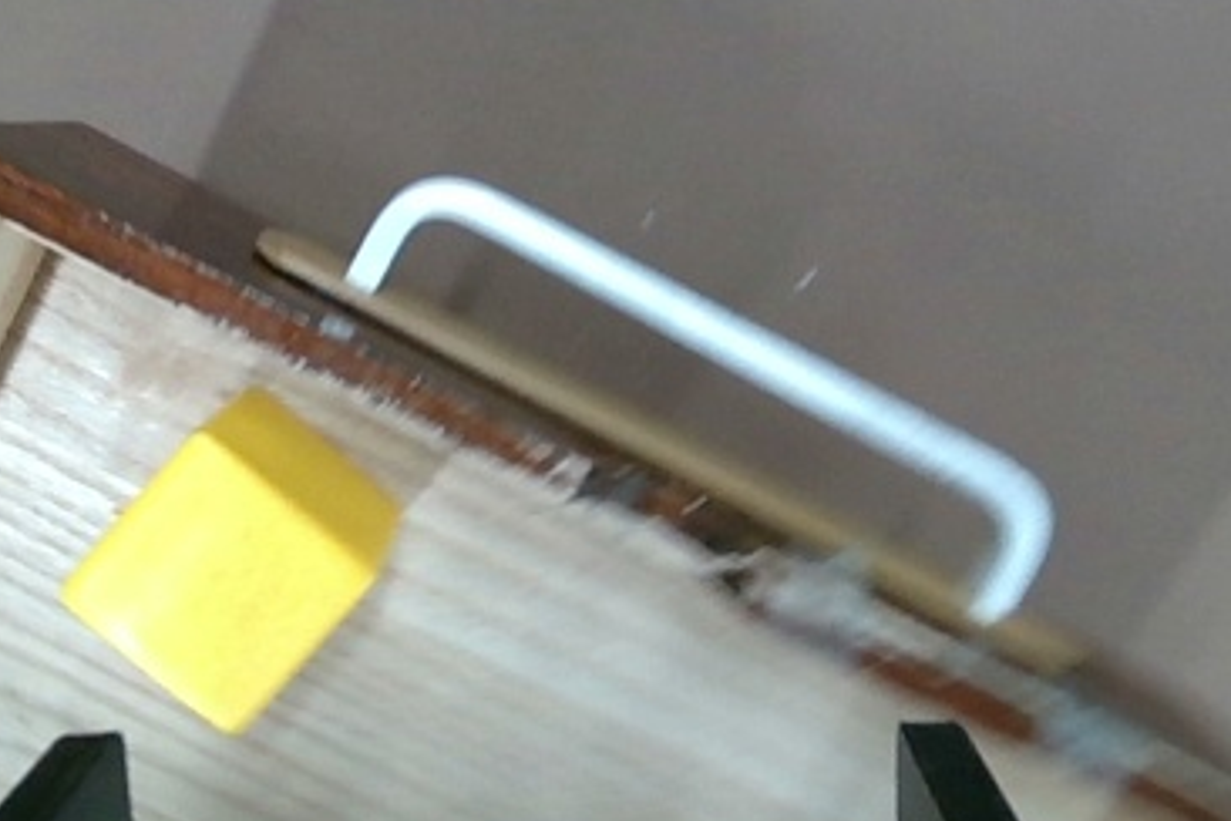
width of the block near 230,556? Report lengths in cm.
6.4 centimetres
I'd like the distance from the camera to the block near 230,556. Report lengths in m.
0.275 metres
